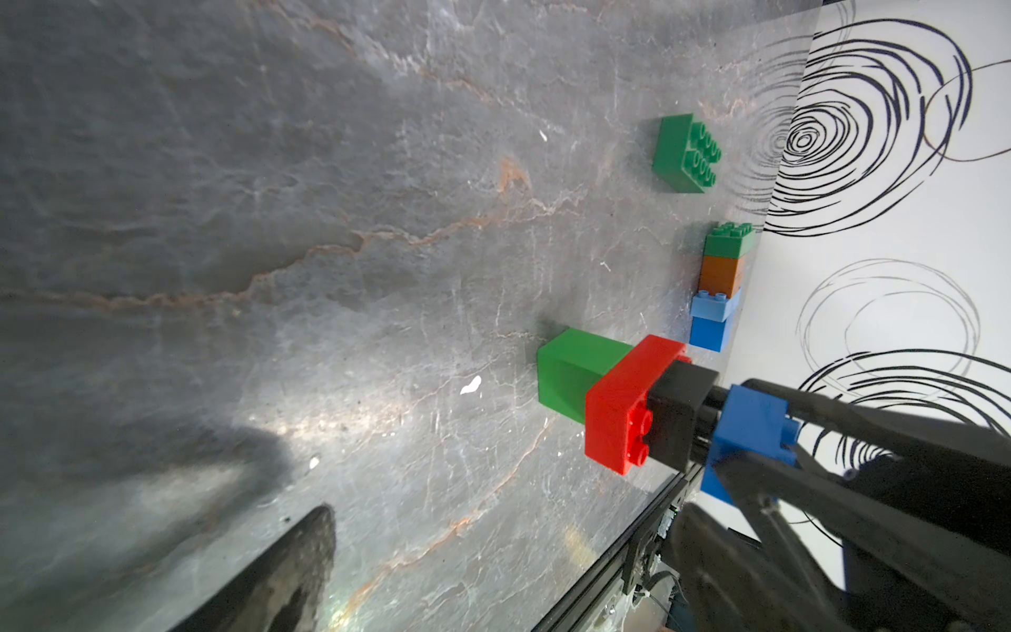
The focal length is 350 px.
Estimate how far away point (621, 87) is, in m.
0.19
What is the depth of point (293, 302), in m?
0.09
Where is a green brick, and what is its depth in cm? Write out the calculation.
Pixel: (577, 358)
Edge pixels: (548, 407), (594, 334)
Span in the image = sqrt((594 - 548)^2 + (407 - 334)^2) = 86 px
True span ≈ 4.3 cm
Distance from the camera = focal length * true span / span in the image = 350 * 4.3 / 86 = 17.5 cm
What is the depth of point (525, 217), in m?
0.15
